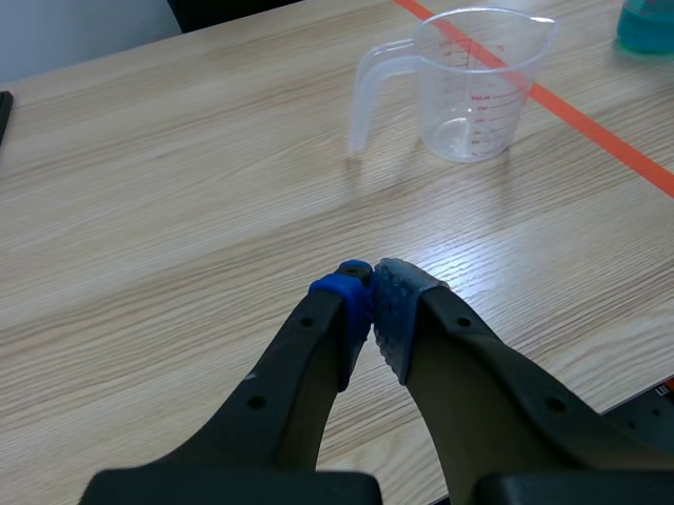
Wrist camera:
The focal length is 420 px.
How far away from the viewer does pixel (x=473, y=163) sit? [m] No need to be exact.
about 0.33m

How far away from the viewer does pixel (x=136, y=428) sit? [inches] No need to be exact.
about 9in

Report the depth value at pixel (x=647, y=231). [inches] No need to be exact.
about 11in

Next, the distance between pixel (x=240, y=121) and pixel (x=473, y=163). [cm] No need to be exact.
about 22cm

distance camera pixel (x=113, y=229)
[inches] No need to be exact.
about 13in

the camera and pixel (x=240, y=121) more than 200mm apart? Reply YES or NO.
YES

